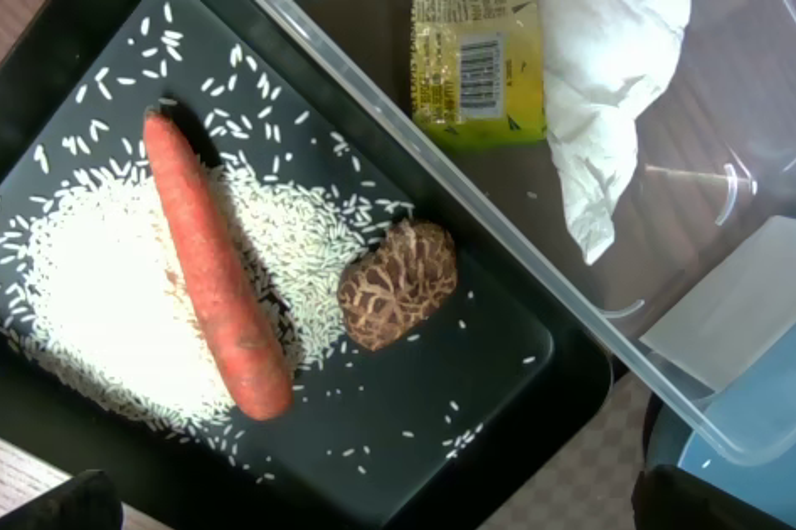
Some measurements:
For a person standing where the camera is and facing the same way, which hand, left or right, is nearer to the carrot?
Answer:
left
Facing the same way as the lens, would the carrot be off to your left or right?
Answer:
left
